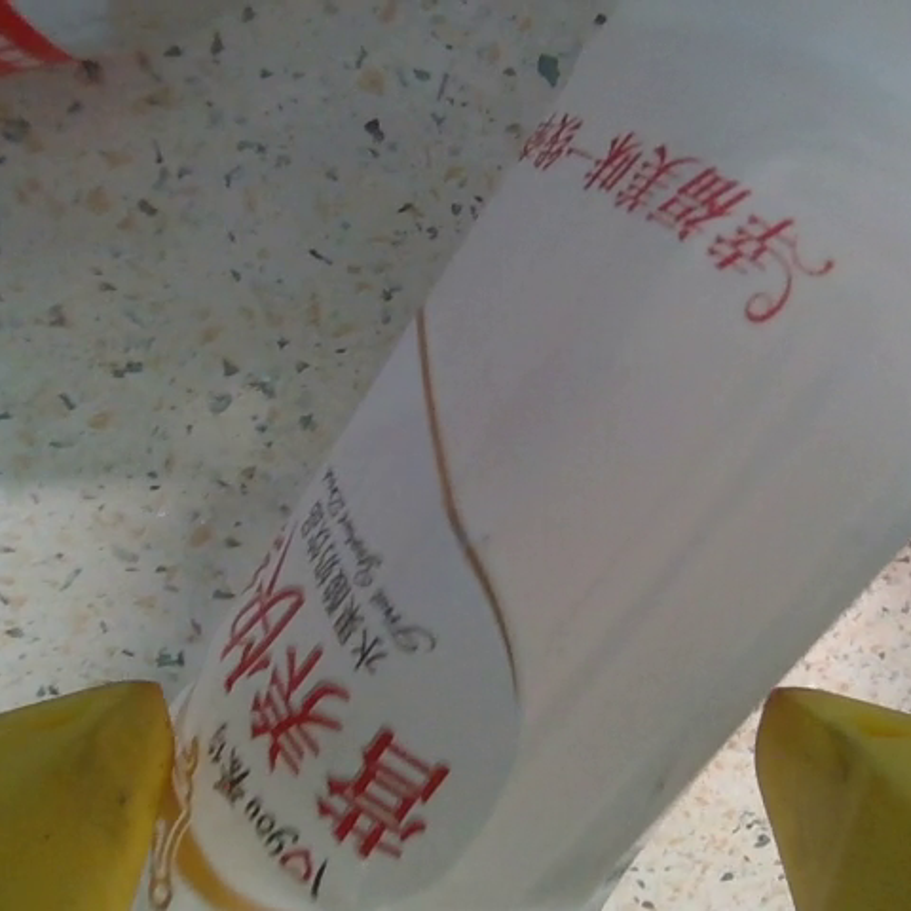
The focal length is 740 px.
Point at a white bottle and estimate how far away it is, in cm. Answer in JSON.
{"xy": [741, 323], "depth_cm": 6.3}
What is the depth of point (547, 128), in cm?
8.2
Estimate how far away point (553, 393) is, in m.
0.071
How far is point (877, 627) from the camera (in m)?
0.154
